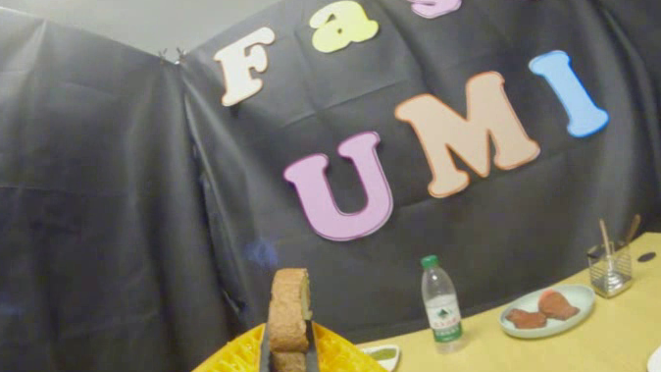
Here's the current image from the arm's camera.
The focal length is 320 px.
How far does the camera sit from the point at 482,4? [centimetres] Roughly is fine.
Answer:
~91cm
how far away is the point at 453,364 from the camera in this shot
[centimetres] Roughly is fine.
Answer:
~49cm
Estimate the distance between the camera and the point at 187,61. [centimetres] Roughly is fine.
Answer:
~133cm
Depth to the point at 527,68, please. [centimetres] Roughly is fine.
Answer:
~84cm
